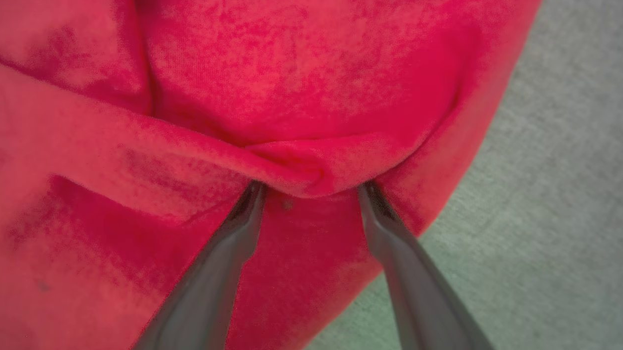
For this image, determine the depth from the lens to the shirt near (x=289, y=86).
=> 9.4 cm
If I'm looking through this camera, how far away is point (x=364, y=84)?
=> 9.3 cm
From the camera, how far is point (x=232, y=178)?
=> 9.8 cm
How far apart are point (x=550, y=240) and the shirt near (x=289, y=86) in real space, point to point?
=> 11.4 cm
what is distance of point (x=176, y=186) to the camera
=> 10.0 cm
